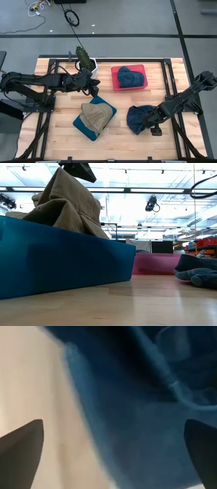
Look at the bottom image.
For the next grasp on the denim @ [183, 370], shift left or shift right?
Right
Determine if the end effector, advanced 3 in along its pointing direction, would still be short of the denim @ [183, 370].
No
